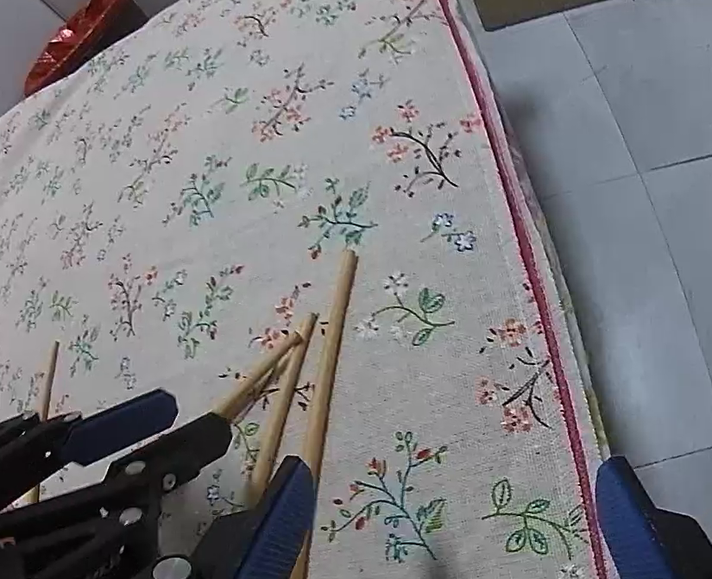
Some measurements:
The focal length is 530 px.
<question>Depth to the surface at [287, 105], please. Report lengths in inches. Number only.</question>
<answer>11.7</answer>
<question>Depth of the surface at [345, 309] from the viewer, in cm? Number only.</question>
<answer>21.9</answer>
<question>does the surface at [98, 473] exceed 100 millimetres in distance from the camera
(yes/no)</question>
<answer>yes</answer>
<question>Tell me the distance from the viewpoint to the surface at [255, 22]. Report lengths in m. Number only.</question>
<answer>0.361</answer>
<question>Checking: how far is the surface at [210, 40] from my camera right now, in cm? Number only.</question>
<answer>38.4</answer>
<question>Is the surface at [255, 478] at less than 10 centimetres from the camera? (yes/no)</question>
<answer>no</answer>
